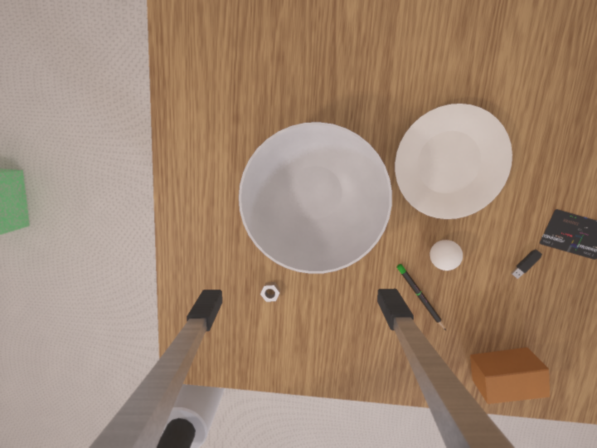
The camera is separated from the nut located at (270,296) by 544 millimetres.
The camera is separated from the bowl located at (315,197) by 506 millimetres.
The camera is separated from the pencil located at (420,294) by 526 millimetres.
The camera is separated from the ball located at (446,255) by 476 millimetres.
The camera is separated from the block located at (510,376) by 497 millimetres.
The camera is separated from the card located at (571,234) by 499 millimetres.
